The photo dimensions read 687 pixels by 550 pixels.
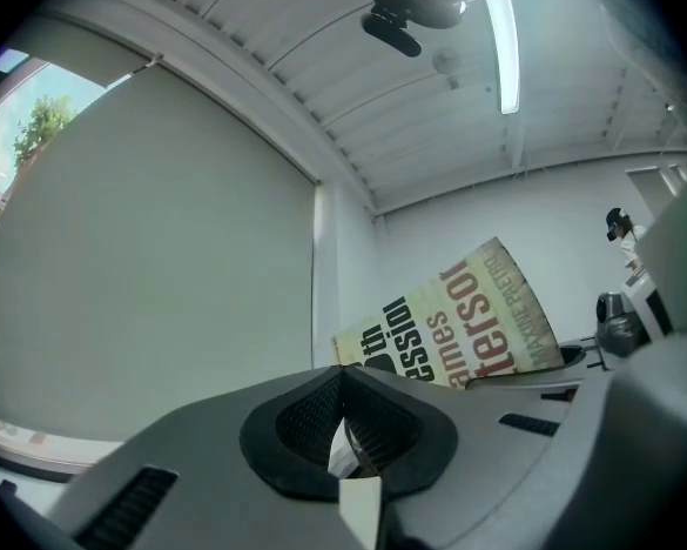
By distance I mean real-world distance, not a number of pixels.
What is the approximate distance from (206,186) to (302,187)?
94.8cm

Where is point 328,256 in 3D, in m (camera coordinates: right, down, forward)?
(-0.123, -0.147, 1.416)

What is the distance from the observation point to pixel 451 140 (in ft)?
5.11

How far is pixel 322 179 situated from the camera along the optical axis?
1809 millimetres

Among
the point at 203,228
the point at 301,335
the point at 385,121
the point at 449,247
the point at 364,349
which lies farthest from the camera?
the point at 449,247

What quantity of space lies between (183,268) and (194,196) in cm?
39.2

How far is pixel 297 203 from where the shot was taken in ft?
4.82

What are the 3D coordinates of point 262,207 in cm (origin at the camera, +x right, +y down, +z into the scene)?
(-56.0, -47.0, 112.0)

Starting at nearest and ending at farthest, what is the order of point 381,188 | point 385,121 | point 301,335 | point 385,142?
1. point 301,335
2. point 385,121
3. point 385,142
4. point 381,188

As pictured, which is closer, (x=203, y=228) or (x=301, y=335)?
(x=203, y=228)

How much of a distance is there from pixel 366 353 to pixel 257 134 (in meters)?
1.78

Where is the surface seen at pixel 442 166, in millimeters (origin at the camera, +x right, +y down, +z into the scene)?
(1279, -1413, 1917)

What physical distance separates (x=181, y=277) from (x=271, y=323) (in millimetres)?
545

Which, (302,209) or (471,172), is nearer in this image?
(302,209)

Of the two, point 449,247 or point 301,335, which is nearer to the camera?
point 301,335

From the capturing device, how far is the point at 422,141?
1631 millimetres

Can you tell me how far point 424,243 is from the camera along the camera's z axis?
84.20 inches

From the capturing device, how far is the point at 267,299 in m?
1.00

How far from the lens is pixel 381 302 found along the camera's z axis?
1.99m

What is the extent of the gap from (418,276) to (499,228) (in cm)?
117.7

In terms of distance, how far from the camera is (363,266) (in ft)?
5.85

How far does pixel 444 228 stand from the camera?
205.9cm

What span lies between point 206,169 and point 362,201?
6.137ft
